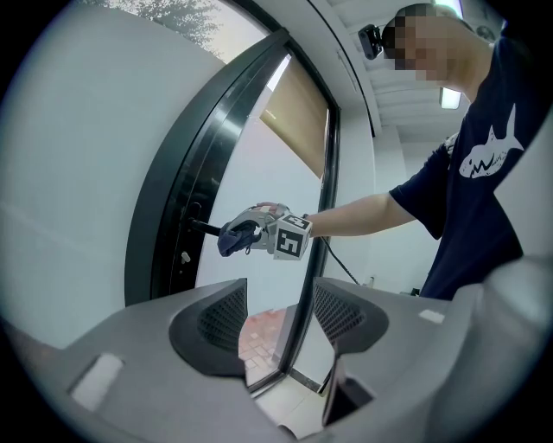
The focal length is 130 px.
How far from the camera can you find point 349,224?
305 millimetres

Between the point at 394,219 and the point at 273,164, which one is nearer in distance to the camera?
the point at 394,219

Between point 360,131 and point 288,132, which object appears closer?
point 288,132

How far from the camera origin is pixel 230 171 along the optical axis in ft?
1.337

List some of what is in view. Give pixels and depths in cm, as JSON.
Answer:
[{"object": "handle", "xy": [203, 227], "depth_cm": 29.7}, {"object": "cloth", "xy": [237, 235], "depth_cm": 30.3}]

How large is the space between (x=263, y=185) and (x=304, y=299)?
783 millimetres

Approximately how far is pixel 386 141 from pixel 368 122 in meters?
0.603

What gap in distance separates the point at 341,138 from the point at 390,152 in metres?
0.781

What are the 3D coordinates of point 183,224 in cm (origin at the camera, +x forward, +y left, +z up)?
(28.3, 23.4, -1.1)

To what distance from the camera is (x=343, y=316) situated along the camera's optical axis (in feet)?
0.188

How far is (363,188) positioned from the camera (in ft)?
2.765

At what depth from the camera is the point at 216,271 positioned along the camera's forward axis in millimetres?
389

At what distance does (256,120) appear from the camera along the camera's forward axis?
451 millimetres

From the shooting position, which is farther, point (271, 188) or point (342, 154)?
point (342, 154)

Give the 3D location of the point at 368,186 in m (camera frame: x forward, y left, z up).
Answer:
(0.824, -0.660, 0.244)

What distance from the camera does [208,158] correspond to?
1.037 feet

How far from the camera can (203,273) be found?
1.167 ft

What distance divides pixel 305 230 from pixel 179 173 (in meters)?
0.313
